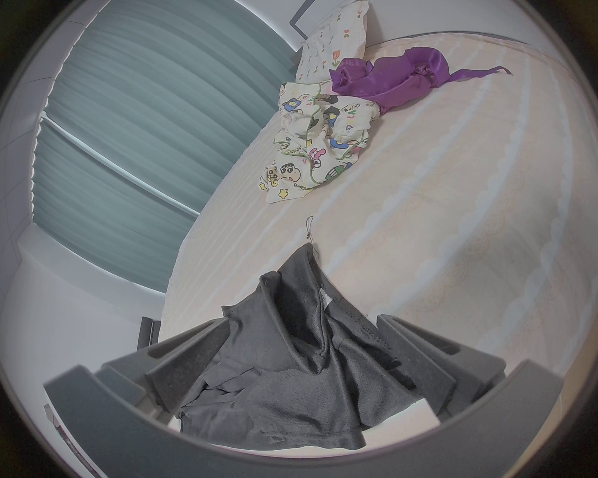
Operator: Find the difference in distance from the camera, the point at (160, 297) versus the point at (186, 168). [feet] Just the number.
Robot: 2.1
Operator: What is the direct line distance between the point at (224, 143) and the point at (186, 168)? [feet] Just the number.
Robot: 1.4
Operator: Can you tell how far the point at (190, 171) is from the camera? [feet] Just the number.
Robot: 4.1
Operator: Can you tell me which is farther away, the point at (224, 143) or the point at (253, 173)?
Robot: point at (224, 143)
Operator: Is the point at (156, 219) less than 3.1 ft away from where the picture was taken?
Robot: No
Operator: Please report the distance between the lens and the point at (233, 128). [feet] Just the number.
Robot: 3.9
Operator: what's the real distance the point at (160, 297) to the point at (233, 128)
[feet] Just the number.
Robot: 8.1
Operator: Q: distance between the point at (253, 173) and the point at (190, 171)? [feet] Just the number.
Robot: 3.8
